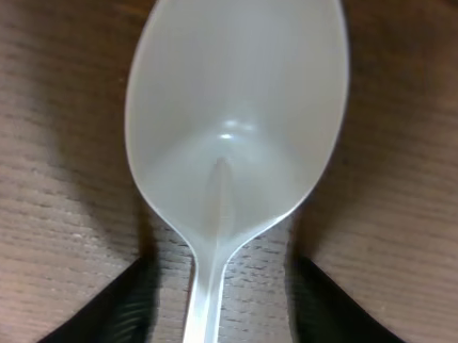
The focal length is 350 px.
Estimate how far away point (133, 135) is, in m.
0.07
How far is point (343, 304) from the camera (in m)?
0.07
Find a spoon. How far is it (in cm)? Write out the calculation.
Position in the image: (236, 92)
Edge pixels: (127, 151), (330, 151)
Size in pixels = 330 − 127 = 203 px
Physical size ≈ 4.2 cm
Depth = focal length × physical size ÷ size in pixels = 350 × 4.2 ÷ 203 = 7.2 cm
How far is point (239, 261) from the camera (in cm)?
9.5
